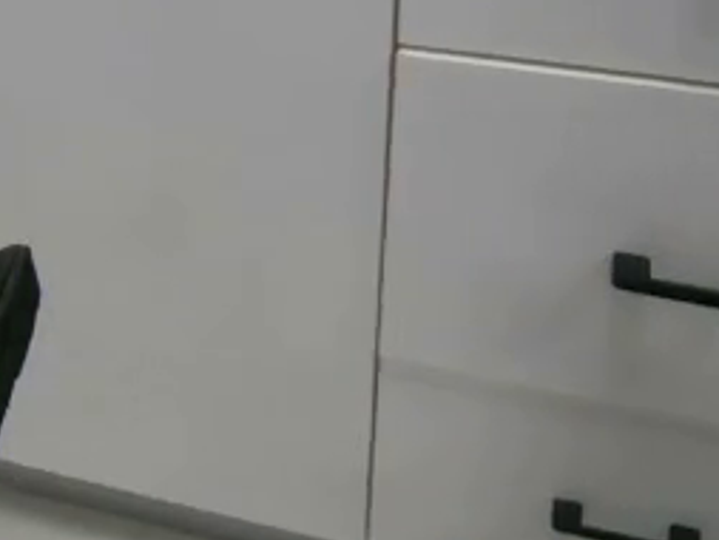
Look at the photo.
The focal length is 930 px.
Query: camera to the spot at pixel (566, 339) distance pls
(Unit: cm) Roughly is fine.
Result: About 58 centimeters
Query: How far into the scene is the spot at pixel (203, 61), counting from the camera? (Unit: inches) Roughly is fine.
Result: About 21 inches
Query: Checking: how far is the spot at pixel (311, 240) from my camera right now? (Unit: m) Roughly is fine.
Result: About 0.58 meters
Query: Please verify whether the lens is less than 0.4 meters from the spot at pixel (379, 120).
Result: No
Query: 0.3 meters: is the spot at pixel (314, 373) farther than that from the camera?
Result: Yes
